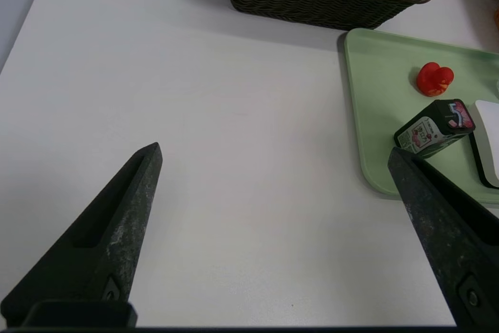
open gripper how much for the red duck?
About 4.4 centimeters
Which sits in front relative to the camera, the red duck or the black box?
The black box
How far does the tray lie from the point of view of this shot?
About 41.8 centimeters
